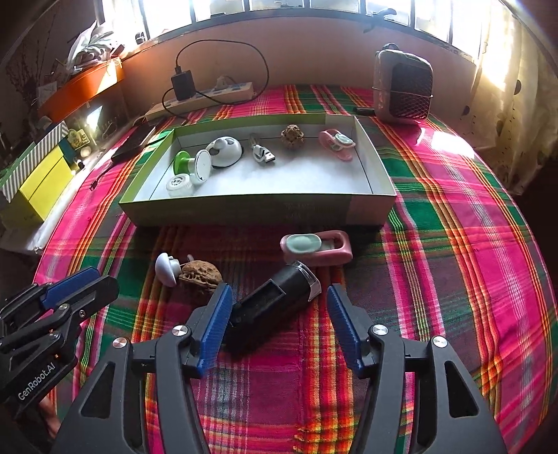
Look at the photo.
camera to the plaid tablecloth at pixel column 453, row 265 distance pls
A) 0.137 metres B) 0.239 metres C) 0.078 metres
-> A
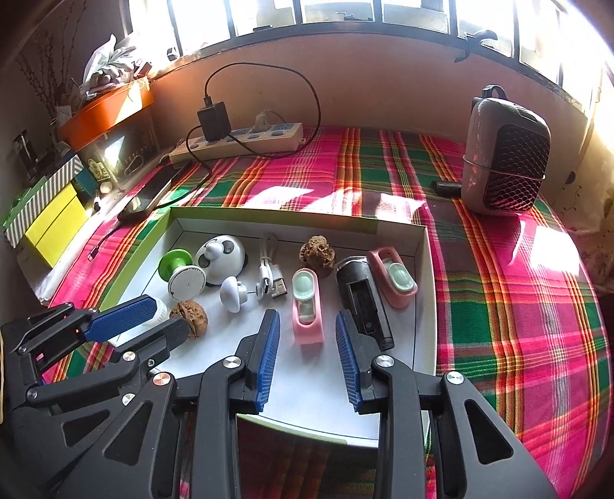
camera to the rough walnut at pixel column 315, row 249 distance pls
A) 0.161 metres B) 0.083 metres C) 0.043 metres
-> A
